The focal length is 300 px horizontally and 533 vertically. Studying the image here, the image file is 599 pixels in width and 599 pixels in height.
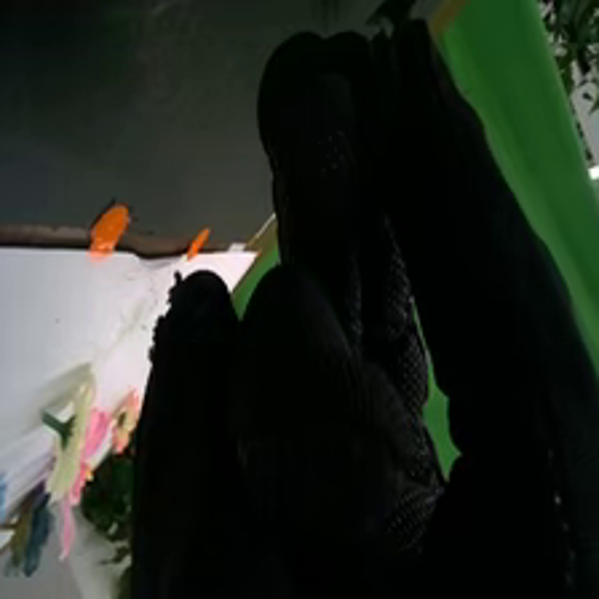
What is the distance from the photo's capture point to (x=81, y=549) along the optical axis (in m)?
2.592

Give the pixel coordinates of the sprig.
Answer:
[391, 12]

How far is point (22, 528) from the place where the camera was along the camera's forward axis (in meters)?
0.262
